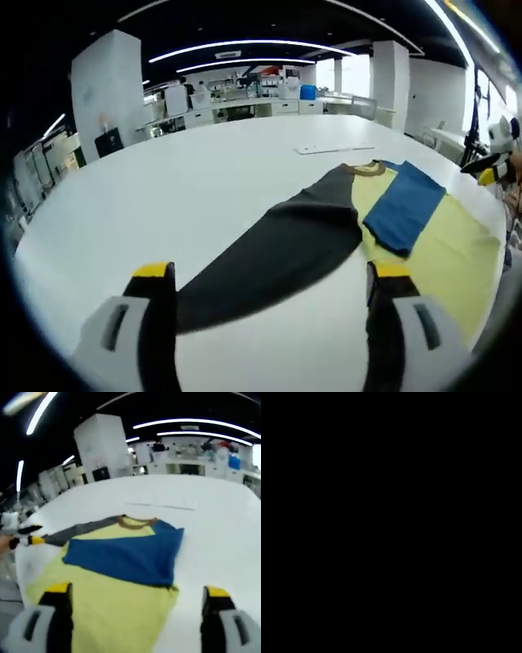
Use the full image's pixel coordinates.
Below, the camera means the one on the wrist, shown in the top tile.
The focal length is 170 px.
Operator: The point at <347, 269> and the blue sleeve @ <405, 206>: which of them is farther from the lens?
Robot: The blue sleeve @ <405, 206>
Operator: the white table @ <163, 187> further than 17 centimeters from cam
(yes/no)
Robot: Yes
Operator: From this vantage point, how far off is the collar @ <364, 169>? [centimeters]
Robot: 35.6 centimeters
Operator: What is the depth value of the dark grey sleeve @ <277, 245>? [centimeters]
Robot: 21.0 centimeters
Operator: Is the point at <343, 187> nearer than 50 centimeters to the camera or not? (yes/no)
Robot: Yes
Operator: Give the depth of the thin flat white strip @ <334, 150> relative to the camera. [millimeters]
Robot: 477 millimeters
